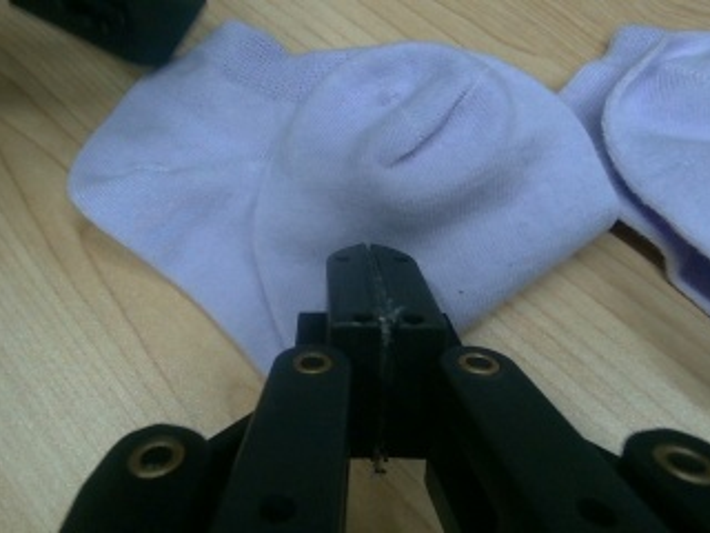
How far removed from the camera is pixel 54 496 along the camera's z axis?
9.6cm

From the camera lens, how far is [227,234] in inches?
4.58

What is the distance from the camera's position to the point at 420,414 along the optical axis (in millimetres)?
79

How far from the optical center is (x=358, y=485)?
0.092m

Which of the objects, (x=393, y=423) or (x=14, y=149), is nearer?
(x=393, y=423)

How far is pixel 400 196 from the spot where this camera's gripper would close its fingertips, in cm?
2.4

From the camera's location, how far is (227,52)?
0.131 m

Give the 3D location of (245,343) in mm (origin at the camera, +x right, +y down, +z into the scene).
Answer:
(-25, 17, 108)

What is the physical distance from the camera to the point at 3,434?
0.327ft

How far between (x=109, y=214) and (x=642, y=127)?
130 millimetres

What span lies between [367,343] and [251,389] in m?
0.043

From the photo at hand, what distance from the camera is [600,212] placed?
116mm

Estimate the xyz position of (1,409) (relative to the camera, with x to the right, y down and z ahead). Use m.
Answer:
(-0.079, 0.032, 0.102)

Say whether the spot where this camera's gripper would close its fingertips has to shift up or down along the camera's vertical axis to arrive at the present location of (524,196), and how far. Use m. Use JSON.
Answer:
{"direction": "up", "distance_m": 0.023}

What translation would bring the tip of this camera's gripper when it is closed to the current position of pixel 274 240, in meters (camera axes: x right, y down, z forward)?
(-0.020, -0.013, 0.003)

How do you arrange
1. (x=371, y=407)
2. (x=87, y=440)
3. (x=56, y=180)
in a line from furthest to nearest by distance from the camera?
(x=56, y=180), (x=87, y=440), (x=371, y=407)

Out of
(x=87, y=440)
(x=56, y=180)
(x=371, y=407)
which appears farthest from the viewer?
(x=56, y=180)

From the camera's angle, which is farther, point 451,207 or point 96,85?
point 96,85

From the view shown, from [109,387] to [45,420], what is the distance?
0.015 m

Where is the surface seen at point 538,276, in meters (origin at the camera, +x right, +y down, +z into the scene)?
(0.043, 0.002, 0.118)

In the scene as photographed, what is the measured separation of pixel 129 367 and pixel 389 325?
0.218ft

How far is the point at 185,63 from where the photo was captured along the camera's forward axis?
0.132m

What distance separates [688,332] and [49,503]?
14.7 cm

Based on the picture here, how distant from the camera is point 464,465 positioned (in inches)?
2.74

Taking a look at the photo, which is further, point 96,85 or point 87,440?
point 96,85

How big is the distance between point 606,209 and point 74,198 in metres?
0.128

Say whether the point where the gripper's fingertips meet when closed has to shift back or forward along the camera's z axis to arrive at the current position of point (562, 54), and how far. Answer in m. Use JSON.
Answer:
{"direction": "forward", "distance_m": 0.038}
